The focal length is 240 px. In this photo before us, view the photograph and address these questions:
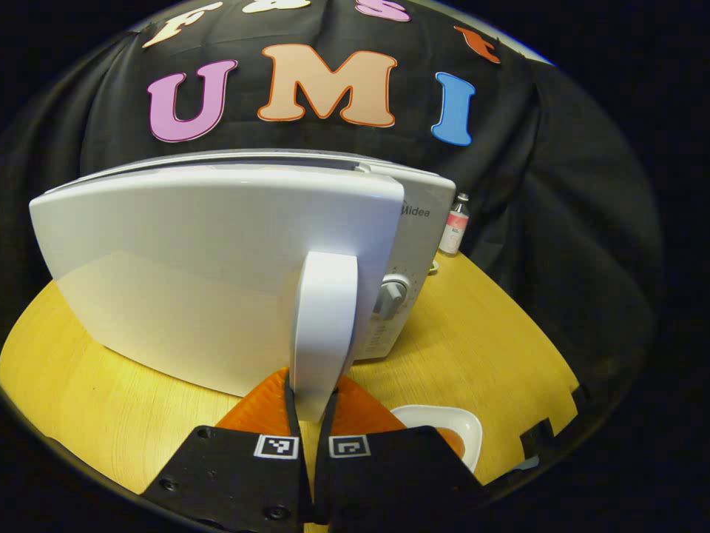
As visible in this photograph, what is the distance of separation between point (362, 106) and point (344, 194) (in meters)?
0.557

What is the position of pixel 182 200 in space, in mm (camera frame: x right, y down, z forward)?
(-70, -32, 75)

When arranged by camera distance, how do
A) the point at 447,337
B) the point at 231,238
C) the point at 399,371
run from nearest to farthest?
the point at 231,238, the point at 399,371, the point at 447,337

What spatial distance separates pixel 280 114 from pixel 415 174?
0.490 meters

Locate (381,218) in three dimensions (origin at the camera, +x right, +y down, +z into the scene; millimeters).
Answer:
(11, -21, 90)

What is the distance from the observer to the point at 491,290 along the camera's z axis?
1.547 feet

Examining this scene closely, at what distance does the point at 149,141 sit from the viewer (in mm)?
381

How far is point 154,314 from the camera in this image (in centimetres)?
11.0

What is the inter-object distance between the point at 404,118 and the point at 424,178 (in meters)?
0.500

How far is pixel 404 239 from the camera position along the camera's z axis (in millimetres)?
175

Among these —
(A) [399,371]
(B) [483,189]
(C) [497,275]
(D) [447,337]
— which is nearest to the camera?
(A) [399,371]

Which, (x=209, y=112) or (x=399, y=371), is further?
(x=209, y=112)

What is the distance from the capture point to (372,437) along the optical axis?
0.064m

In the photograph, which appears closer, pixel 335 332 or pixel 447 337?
pixel 335 332

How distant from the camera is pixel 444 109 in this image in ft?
1.560

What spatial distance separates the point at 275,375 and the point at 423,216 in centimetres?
15.6

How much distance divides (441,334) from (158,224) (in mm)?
375

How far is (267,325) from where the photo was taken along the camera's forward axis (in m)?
0.116

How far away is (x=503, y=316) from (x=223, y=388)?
0.483 meters

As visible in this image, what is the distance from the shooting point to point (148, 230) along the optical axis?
7.9cm

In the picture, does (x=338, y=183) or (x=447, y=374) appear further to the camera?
(x=447, y=374)

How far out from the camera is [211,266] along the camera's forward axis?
9.3 centimetres

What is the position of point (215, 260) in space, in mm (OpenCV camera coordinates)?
(-62, -3, 92)
